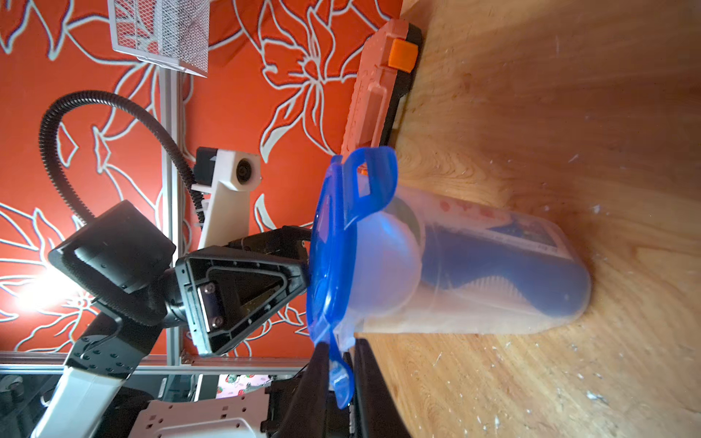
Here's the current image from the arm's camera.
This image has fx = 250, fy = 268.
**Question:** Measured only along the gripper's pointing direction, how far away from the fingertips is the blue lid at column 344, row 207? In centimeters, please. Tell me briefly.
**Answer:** 2.2 cm.

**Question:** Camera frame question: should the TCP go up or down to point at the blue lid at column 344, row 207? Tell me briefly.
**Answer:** Needs to go up.

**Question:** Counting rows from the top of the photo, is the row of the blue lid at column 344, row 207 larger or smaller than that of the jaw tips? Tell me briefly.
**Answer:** The row number is smaller for the blue lid at column 344, row 207.

